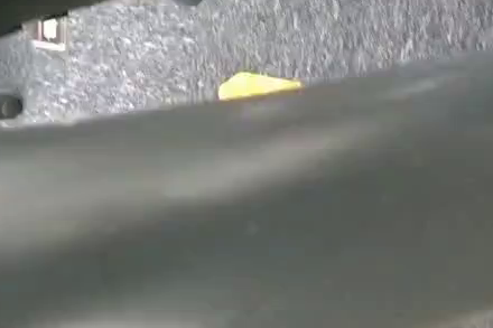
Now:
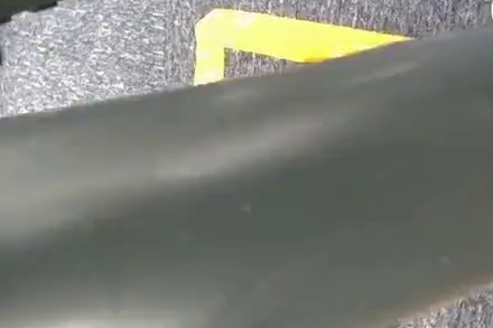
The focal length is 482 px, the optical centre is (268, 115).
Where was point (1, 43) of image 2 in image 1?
[24, 92]
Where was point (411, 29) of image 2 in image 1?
hidden
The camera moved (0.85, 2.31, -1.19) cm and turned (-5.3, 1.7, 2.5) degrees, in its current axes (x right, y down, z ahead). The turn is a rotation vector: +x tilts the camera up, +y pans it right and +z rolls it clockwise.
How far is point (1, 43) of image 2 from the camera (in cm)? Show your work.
In image 1: (24, 92)
Lens distortion: small
Without the rotation = (24, 92) rotated by (5.3, -1.7, -2.5) degrees = (2, 58)
Shift in y = 58 - 43 = 15 px
Pixels from centre = 58 - 115 = -57 px
Depth = (focal length * move down - pixels from centre * move ahead) / shift = (482 * 2.31 - (-57) * (-1.19)) / 15 = (1113.42 - 67.83) / 15 = 1045.59 / 15 = 69.7 cm
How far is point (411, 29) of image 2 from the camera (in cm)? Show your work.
In image 1: hidden, so can't triangulate
Estimated depth: about 39.8 cm
